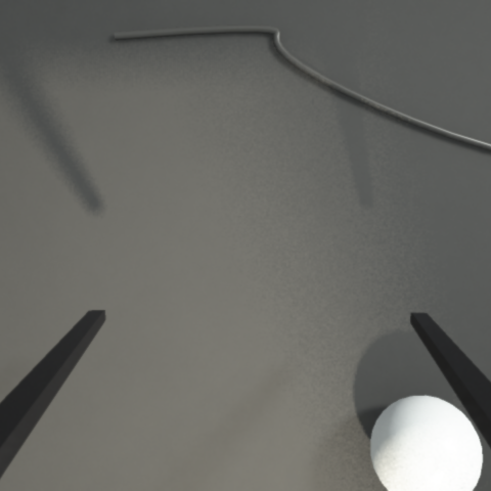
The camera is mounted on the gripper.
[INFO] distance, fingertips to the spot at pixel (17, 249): 4.4 inches
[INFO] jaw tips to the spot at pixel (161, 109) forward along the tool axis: 2.8 inches
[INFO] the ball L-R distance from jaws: right 2.2 inches
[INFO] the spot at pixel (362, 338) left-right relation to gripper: right
